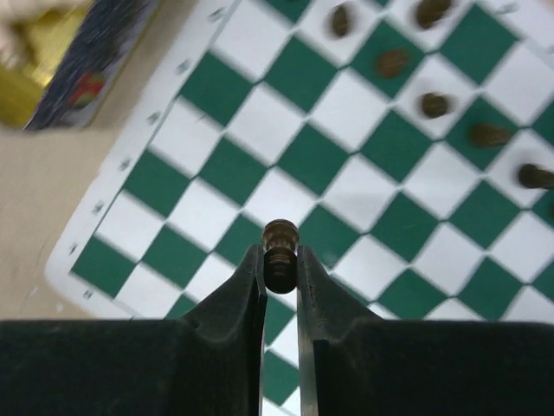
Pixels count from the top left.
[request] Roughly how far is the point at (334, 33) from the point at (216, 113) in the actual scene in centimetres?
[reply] 8.5
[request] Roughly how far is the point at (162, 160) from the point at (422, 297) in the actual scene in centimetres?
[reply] 19.8
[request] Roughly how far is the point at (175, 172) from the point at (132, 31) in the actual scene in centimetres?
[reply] 8.6
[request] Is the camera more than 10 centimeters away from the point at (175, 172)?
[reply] Yes
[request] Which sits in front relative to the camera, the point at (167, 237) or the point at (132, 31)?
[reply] point at (132, 31)
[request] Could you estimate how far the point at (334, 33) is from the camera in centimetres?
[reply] 22.2
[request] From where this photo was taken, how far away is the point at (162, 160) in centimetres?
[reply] 24.8
